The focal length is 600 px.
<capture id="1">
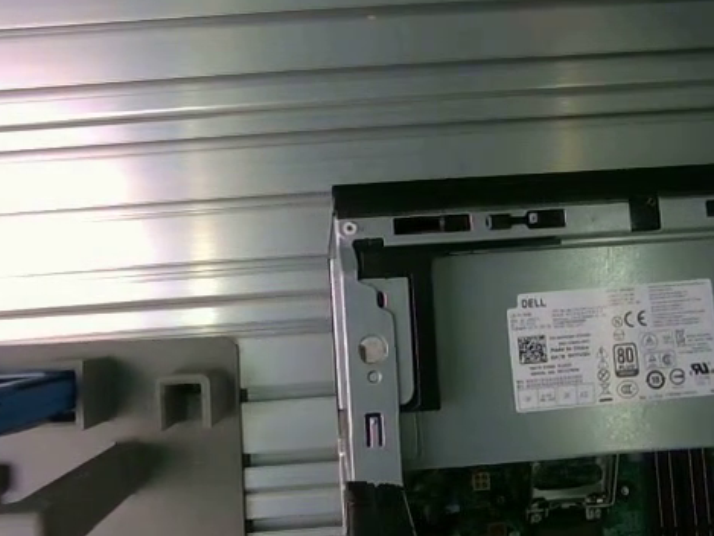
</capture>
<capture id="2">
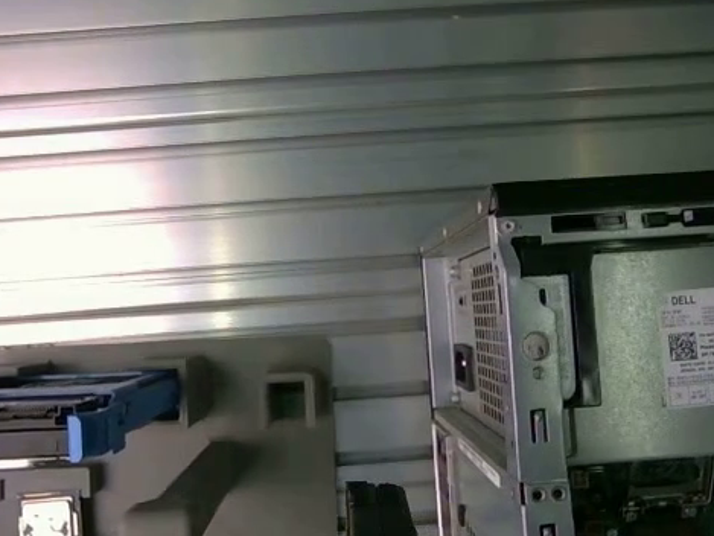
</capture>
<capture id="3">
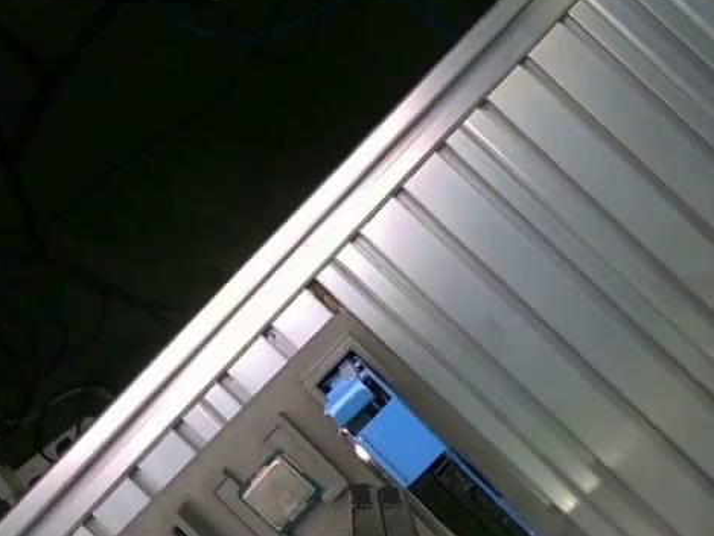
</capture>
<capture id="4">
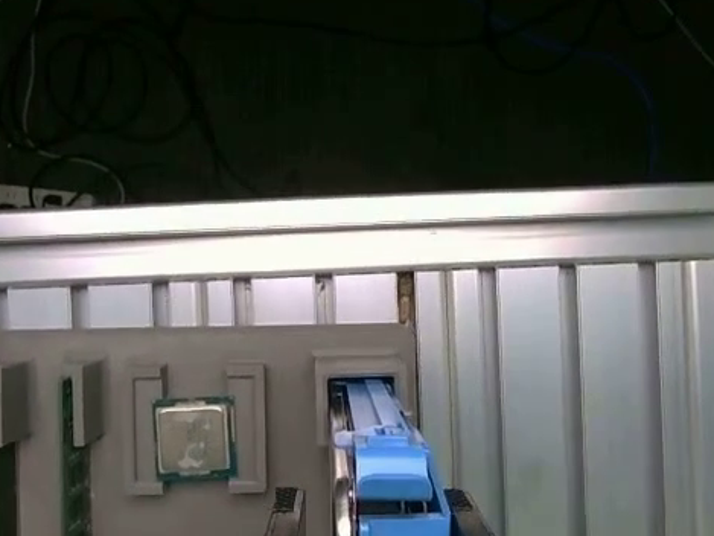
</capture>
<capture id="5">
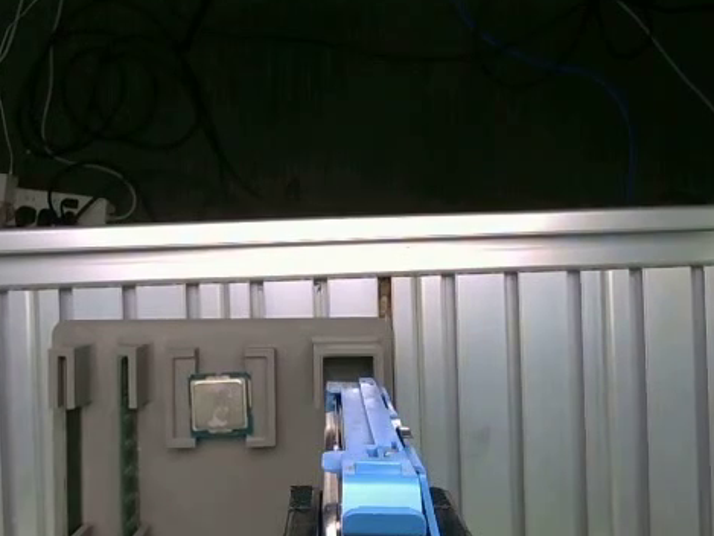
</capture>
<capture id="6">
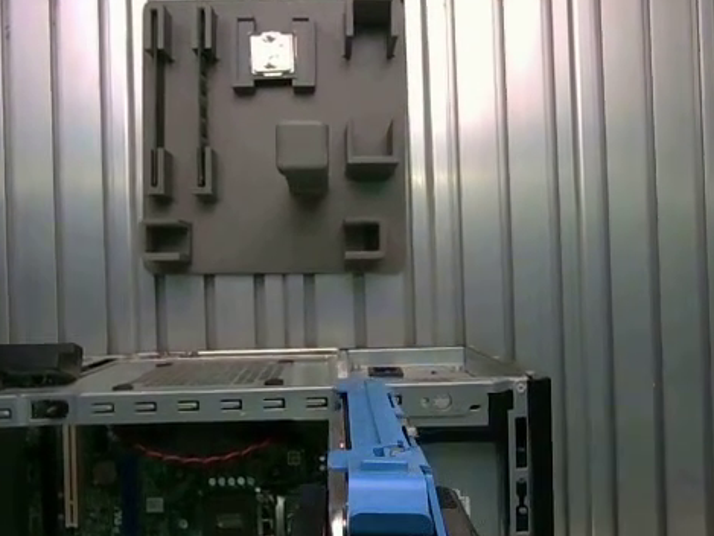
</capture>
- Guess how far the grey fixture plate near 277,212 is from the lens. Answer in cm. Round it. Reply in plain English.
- Seen from the camera, the grey fixture plate near 277,212 lies at a depth of 47 cm.
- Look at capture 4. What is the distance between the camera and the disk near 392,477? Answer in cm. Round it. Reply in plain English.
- From where the picture was taken, the disk near 392,477 is about 13 cm away.
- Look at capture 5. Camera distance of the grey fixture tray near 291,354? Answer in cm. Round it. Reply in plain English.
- The grey fixture tray near 291,354 is at a depth of 36 cm.
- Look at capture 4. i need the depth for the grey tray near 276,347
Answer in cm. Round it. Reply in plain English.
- The z-distance from the camera to the grey tray near 276,347 is 28 cm.
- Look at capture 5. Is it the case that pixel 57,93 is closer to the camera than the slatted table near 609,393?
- No.
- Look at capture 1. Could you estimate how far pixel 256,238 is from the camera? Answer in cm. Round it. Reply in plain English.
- The distance between the lens and pixel 256,238 is 38 cm.
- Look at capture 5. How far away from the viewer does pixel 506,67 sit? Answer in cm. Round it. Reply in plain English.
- In camera coordinates, pixel 506,67 has a depth of 124 cm.
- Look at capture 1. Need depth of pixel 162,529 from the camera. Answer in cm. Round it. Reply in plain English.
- From the lens, pixel 162,529 is about 35 cm away.
